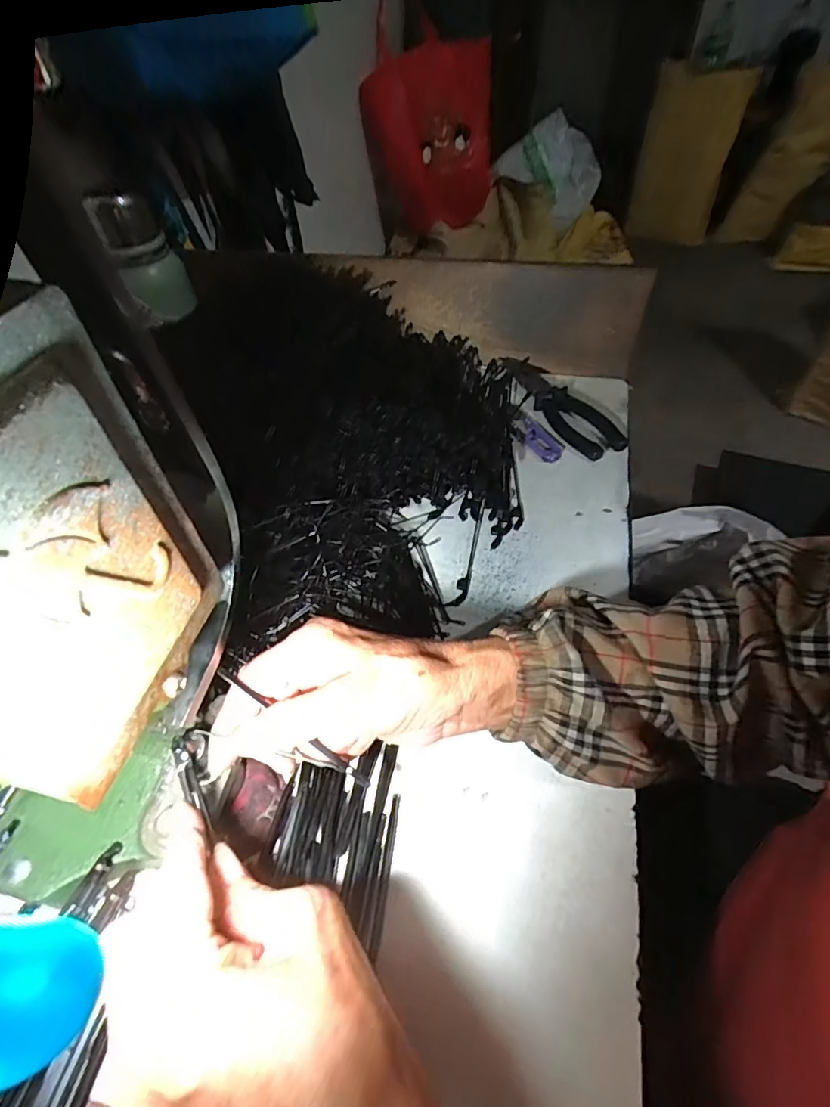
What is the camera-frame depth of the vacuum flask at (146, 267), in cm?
53.8
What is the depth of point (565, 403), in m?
0.51
